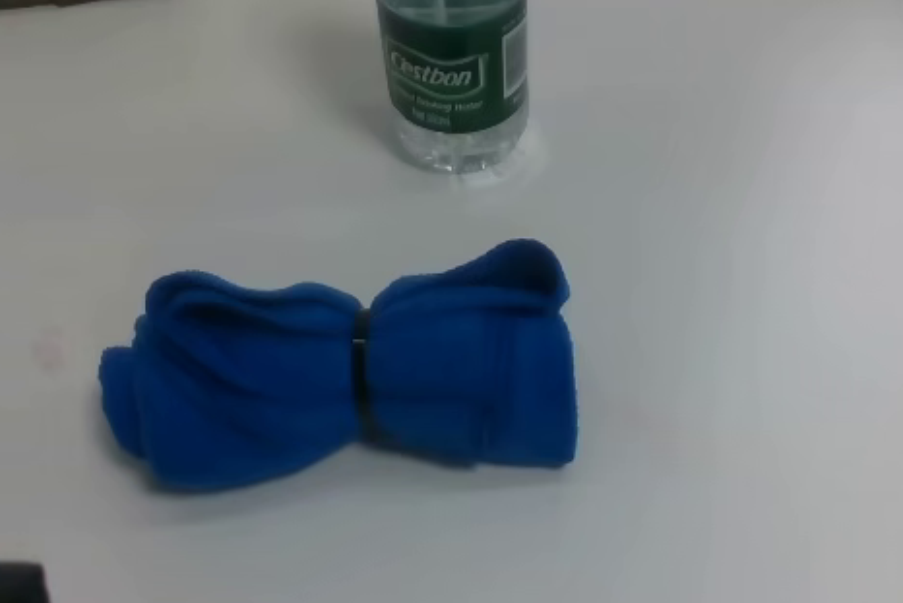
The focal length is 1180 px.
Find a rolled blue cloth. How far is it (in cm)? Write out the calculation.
Location: (351, 384)
Edge pixels: (102, 385), (572, 351)
Span in the image = √((572 - 102)² + (385 - 351)²) = 471 px
True span ≈ 16.1 cm
Distance from the camera = focal length × true span / span in the image = 1180 × 16.1 / 471 = 40.3 cm
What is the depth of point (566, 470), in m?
0.431
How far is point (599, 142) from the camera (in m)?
0.535
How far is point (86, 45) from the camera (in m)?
0.566
